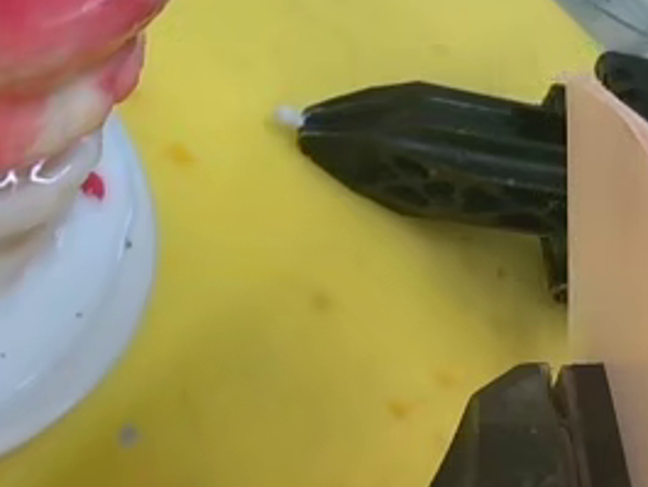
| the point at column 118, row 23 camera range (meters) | 0.13 |
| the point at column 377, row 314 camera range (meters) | 0.22 |
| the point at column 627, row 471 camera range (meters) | 0.06 |
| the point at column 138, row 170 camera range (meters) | 0.18 |
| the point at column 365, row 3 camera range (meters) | 0.30 |
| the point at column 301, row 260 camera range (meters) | 0.21 |
